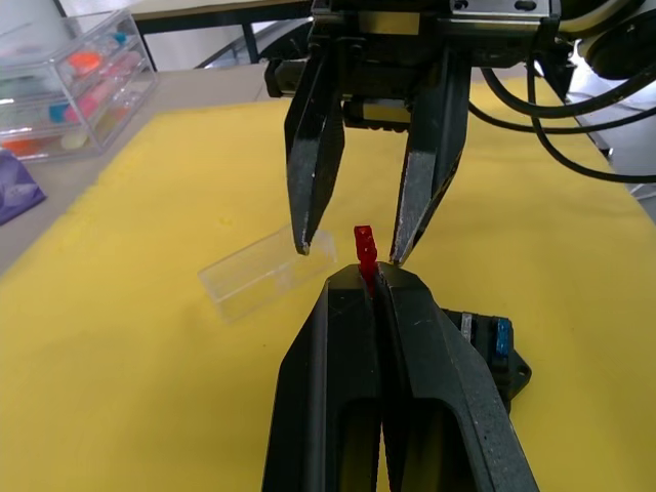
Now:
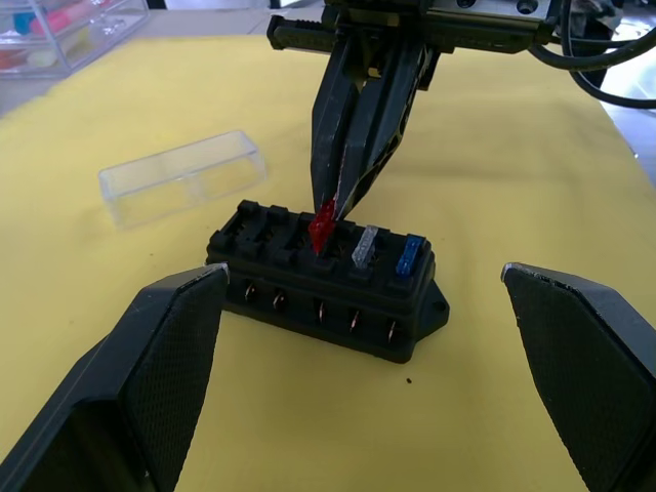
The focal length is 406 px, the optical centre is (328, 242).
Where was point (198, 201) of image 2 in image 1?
[286, 288]
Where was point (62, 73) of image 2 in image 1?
[94, 153]
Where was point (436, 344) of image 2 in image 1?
[527, 403]
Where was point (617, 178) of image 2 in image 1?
[630, 233]
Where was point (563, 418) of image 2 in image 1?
on the gripper
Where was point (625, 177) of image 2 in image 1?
[637, 231]
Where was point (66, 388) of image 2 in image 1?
on the gripper
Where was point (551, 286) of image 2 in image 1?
on the gripper
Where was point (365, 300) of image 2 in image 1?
hidden
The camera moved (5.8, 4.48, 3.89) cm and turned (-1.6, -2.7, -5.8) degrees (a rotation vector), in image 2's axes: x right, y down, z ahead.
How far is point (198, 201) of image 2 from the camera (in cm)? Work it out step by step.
Same point in image 1: (286, 288)
Lens distortion: small
With the camera's turn undone = (286, 288) rotated by (1.6, 2.7, 5.8) degrees = (301, 273)
Shift in x = 301 - 198 = 103 px
Pixels from centre = 301 - 328 = -27 px
Depth = (focal length * move right - pixels from centre * move ahead) / shift = (406 * 5.8 - (-27) * 3.89) / 103 = (2354.8 - (-105.03)) / 103 = 2459.83 / 103 = 23.9 cm
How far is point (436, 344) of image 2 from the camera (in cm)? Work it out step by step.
Same point in image 1: (527, 403)
Lens distortion: small
With the camera's turn undone = (527, 403) rotated by (1.6, 2.7, 5.8) degrees = (532, 414)
Shift in x = 532 - 436 = 96 px
Pixels from centre = 532 - 328 = 204 px
Depth = (focal length * move right - pixels from centre * move ahead) / shift = (406 * 5.8 - 204 * 3.89) / 96 = (2354.8 - 793.56) / 96 = 1561.24 / 96 = 16.3 cm
